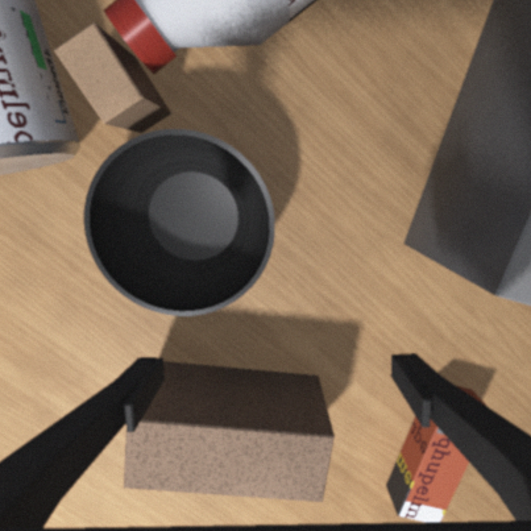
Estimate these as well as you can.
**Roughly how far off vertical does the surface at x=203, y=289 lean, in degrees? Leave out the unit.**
27

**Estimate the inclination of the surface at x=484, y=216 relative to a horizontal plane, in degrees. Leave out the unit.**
90

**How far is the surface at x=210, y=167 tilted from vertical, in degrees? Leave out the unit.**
47

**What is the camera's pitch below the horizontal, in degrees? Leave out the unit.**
75

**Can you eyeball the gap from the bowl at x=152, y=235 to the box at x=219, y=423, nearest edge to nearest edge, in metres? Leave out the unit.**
0.047

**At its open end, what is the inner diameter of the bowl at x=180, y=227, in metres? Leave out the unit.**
0.084

